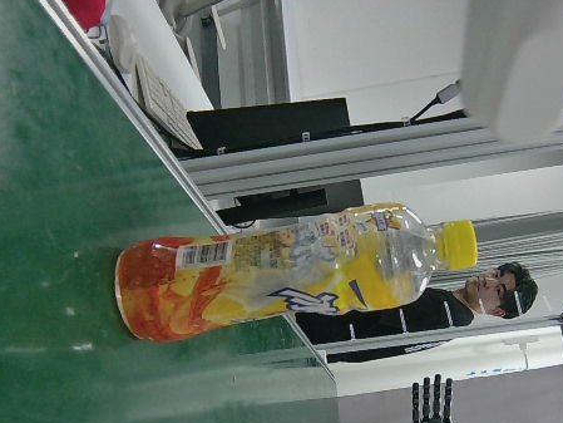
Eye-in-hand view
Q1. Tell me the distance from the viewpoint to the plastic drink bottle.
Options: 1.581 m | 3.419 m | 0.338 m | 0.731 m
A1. 0.338 m

